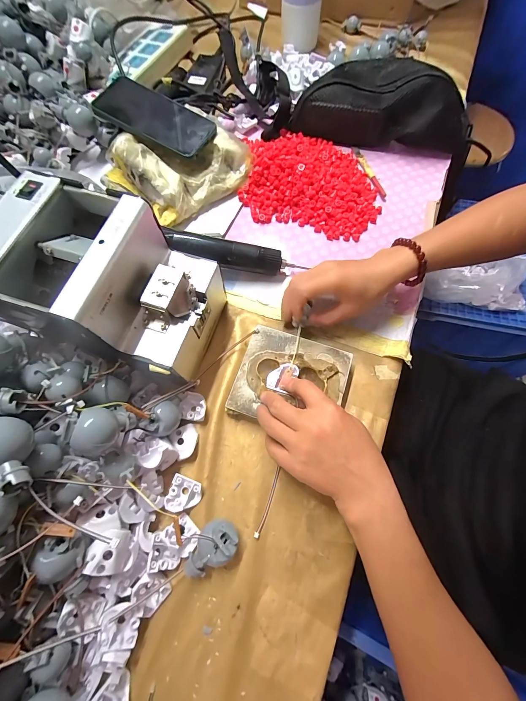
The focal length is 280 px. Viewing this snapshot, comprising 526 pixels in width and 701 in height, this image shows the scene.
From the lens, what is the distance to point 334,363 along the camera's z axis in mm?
317

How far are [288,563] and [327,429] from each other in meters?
0.151

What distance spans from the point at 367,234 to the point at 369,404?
0.809 ft

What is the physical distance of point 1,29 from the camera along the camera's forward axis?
0.455m

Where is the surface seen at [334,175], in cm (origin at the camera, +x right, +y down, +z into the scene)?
(10.9, -26.7, 43.2)

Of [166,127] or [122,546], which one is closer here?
[122,546]

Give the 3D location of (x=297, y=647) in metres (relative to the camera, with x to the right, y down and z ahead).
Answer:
(0.031, 0.268, 0.255)

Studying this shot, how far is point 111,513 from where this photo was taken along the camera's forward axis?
250 mm

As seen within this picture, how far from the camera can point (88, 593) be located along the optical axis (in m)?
0.246

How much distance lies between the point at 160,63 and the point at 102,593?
2.786ft

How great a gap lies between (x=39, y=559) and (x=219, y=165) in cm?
49.5

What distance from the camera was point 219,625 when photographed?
0.844 ft

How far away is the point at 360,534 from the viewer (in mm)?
218

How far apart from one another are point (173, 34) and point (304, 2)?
0.905ft

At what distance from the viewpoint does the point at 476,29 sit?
65.3cm

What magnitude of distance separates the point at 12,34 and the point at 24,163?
0.751 feet

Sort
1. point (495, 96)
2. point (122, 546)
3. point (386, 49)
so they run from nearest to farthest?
1. point (122, 546)
2. point (386, 49)
3. point (495, 96)

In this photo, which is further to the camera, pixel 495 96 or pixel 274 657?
pixel 495 96

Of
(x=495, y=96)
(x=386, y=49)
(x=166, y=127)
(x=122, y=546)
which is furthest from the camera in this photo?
(x=495, y=96)

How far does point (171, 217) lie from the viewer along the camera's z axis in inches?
15.51

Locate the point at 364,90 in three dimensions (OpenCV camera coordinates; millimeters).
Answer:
(161, -413, 449)

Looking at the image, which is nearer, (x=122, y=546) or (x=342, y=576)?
(x=122, y=546)

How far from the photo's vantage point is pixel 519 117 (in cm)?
115.9
